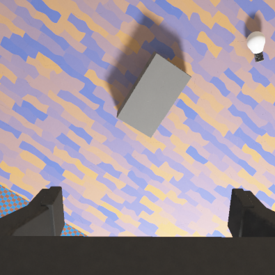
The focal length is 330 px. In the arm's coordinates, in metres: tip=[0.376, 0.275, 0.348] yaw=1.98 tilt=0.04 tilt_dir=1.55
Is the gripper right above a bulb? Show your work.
Bulb: pixel (256, 44)
Going straight down, the gripper lands at: (135, 102)
Error right in the image ~ 0.154 m
Error up in the image ~ 0.074 m
Image right, in the arm's axes = (cos(yaw), sin(yaw)) = (cos(1.98), sin(1.98)) = (-0.398, 0.917)
Image up, in the arm's axes = (-sin(yaw), cos(yaw)) = (-0.917, -0.398)
Move = error right * image right + error up * image up = 0.154 * (-0.398, 0.917) + 0.074 * (-0.917, -0.398) = (-0.129, 0.112) m
New position = tip + move = (0.376, 0.275) + (-0.129, 0.112) = (0.247, 0.387) m
Length of the move = sqrt((-0.129)**2 + 0.112**2) = 0.171 m
Lined up (within 0.02 m)? 0.171 >= 0.02, so no
